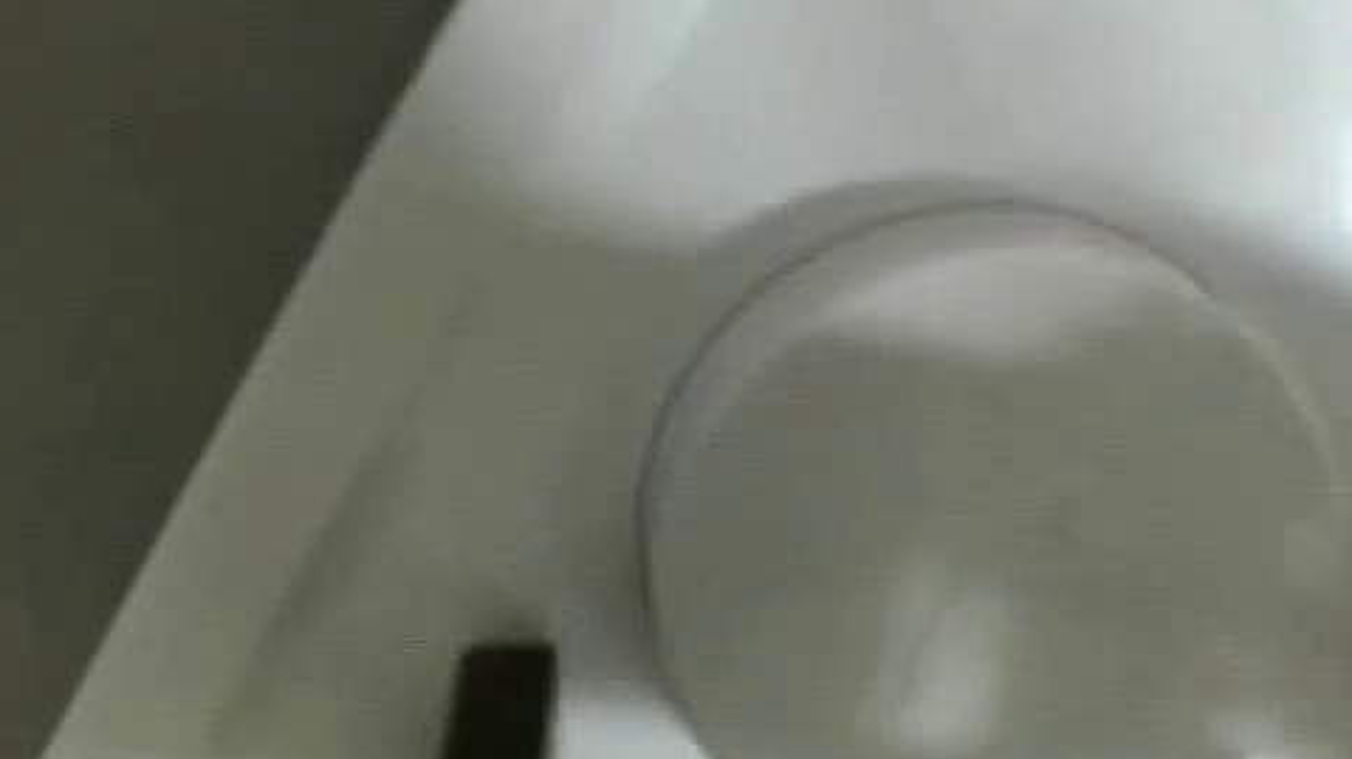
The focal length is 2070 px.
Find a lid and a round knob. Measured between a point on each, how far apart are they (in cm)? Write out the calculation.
Lid: pixel (1263, 18), depth ≈ 15.0 cm
Round knob: pixel (980, 554), depth ≈ 15.1 cm
Offset in the image plane ≈ 4.4 cm
Depth offset = 15.1 - 15.0 = 0.1 cm
Total distance = √(offset in the image plane² + depth offset²) = √(4.4² + 0.1²) = 4.4 cm
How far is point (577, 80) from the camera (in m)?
0.147
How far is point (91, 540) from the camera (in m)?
0.186
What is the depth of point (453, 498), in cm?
16.1
